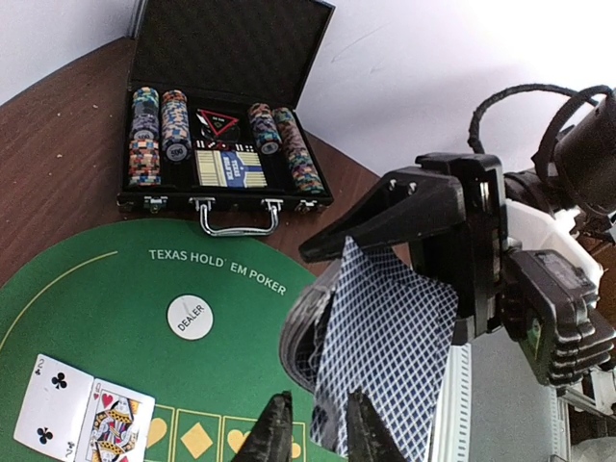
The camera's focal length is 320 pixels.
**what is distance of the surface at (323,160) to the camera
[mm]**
approximately 573 millimetres

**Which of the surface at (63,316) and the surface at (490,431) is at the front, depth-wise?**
the surface at (63,316)

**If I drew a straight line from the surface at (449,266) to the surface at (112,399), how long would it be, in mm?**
approximately 289 millimetres

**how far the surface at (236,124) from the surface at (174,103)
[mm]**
approximately 106 millimetres

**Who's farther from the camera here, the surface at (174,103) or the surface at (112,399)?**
the surface at (174,103)

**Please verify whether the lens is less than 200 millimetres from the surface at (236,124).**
no

